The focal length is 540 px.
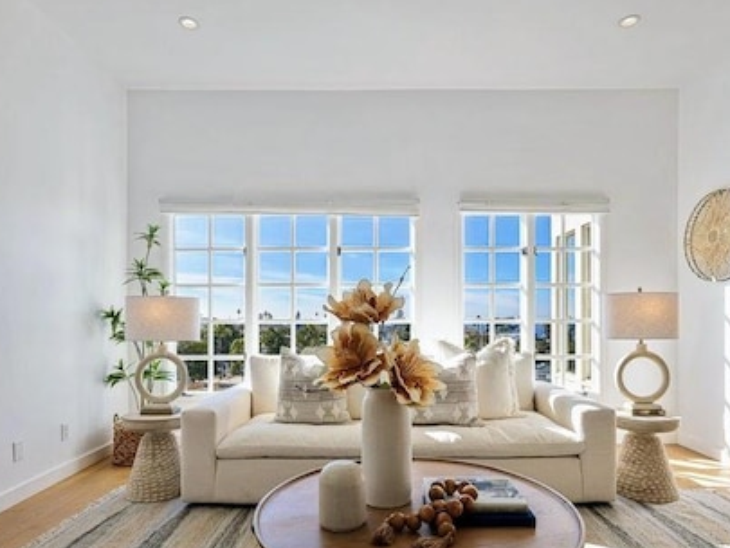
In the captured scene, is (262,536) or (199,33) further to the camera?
(199,33)

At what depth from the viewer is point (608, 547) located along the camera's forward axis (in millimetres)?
2361

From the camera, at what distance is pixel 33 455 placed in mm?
3205

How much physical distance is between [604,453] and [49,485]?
3.31m

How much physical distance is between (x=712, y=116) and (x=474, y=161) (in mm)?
1735

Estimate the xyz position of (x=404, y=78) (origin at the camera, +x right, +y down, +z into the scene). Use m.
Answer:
(0.31, -1.47, 4.19)

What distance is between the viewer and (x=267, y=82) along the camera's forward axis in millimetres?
4293

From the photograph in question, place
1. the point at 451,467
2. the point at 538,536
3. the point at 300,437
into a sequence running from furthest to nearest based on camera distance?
the point at 300,437, the point at 451,467, the point at 538,536

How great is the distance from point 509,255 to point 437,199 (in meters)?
0.75

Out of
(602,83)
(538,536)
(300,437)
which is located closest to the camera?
(538,536)

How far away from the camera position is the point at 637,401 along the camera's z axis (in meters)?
3.19

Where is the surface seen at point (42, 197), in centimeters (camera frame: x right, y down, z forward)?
(-199, -46, 343)

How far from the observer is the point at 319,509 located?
158 centimetres

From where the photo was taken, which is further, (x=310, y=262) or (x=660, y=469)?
(x=310, y=262)

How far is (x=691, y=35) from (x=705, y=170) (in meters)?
1.00

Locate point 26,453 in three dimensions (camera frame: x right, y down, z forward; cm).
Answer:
(-199, 106, 314)

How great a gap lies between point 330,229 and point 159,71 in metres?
1.72

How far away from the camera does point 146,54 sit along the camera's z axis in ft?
12.9

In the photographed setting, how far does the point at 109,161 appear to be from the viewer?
4226mm

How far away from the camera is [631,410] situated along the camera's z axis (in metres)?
3.15

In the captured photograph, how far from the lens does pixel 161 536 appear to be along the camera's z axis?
2.54 meters

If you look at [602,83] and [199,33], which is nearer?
[199,33]

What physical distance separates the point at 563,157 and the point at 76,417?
4.10 m
